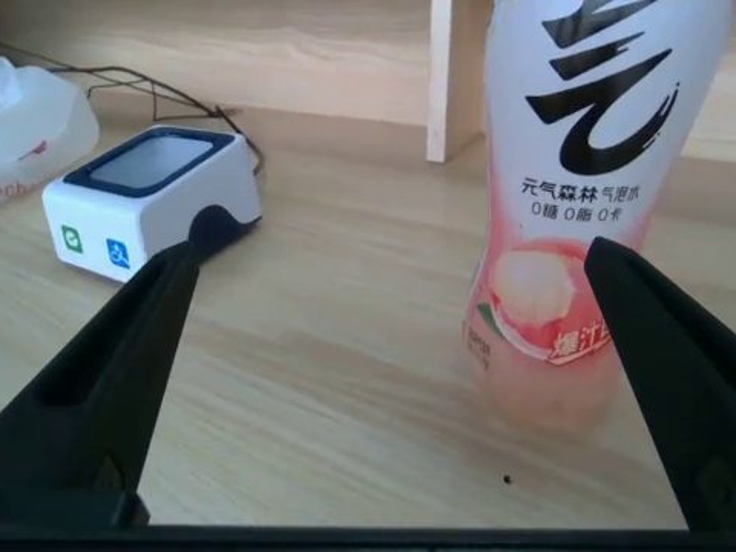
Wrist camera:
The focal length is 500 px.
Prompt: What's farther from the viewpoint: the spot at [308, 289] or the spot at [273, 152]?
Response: the spot at [273, 152]

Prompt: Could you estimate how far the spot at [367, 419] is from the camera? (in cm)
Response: approx. 25.9 centimeters

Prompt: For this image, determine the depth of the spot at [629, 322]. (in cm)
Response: approx. 10.5 centimeters

